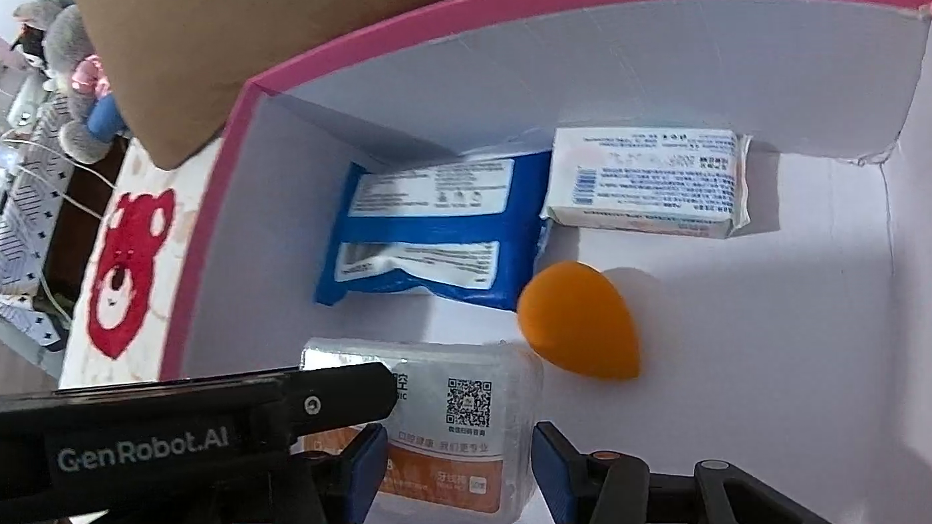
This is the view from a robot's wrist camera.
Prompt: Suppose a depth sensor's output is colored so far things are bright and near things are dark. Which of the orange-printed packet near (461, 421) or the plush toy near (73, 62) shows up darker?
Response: The orange-printed packet.

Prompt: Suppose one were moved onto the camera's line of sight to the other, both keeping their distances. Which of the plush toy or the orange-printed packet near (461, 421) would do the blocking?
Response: The orange-printed packet.

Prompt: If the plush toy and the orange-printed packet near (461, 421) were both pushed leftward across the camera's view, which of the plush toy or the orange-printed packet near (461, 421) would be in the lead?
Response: The plush toy.

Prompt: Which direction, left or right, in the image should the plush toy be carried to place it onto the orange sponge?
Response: Right.

